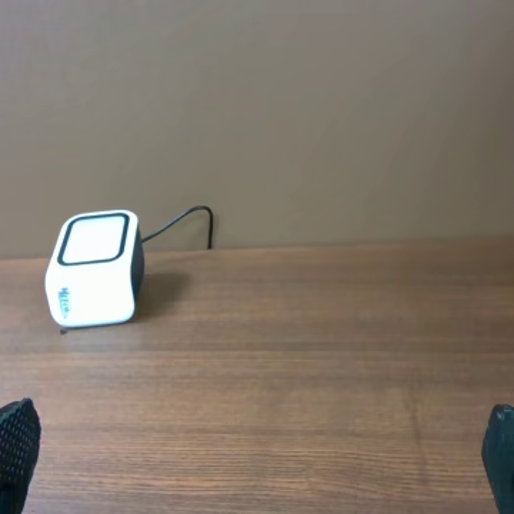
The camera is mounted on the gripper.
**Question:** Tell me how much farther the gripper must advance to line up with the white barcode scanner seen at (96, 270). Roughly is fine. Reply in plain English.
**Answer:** The gripper's remaining advance to be level with the white barcode scanner seen at (96, 270) is 35 cm.

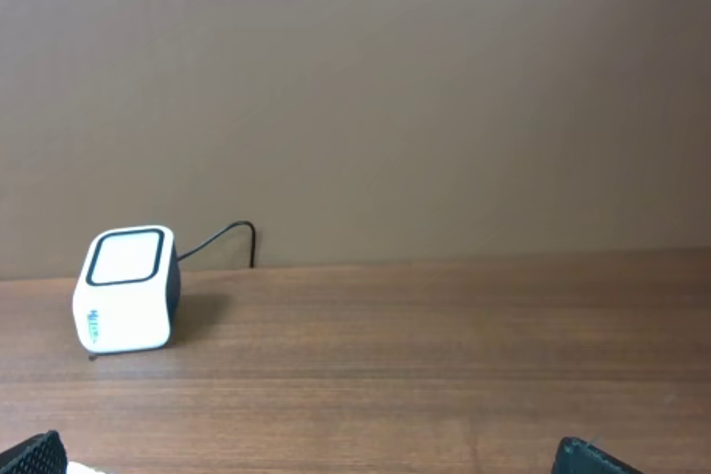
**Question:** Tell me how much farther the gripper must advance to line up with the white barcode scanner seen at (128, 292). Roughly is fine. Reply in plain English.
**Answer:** The gripper's remaining advance to be level with the white barcode scanner seen at (128, 292) is 35 cm.

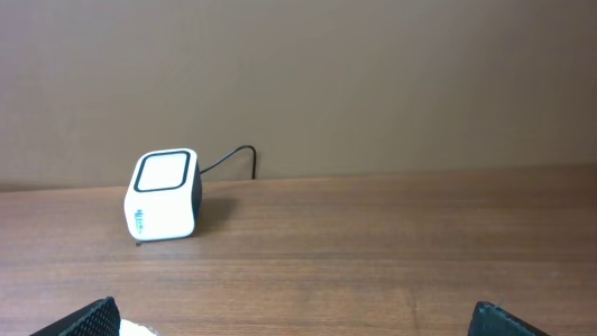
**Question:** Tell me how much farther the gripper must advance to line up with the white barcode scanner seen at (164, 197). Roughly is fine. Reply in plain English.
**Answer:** The gripper's remaining advance to be level with the white barcode scanner seen at (164, 197) is 35 cm.

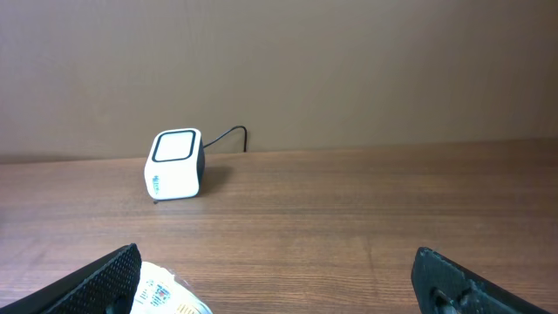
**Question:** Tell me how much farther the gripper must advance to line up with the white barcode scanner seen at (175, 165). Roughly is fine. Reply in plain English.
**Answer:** The gripper's remaining advance to be level with the white barcode scanner seen at (175, 165) is 35 cm.

